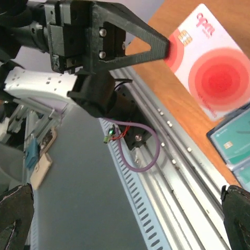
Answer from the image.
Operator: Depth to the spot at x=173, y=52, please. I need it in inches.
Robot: 7.1 inches
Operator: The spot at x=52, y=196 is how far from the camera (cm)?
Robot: 60.3 centimetres
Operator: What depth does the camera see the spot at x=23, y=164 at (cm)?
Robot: 90.9 centimetres
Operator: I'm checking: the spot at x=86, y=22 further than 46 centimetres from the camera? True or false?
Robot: false
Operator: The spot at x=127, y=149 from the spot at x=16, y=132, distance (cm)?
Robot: 101.6 centimetres
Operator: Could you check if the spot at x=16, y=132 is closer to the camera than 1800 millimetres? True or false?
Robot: true
